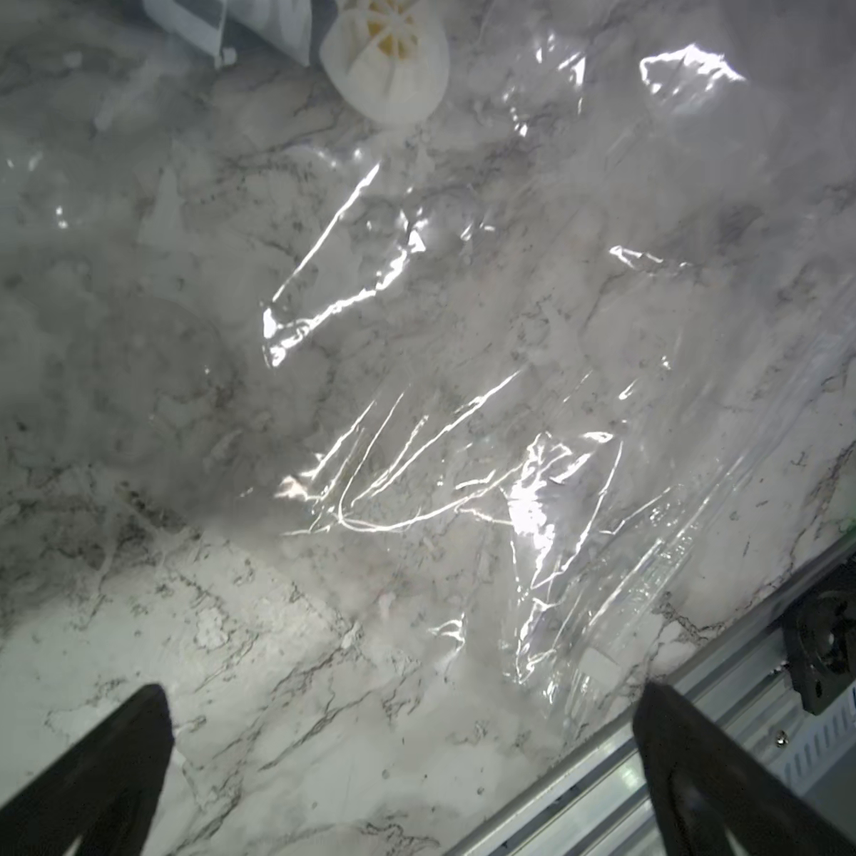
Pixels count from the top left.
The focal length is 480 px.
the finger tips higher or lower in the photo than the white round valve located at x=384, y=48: Lower.
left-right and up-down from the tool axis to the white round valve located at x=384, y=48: Left 5 mm, then up 129 mm.
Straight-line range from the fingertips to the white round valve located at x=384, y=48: 207 mm.
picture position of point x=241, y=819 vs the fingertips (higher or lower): Lower.
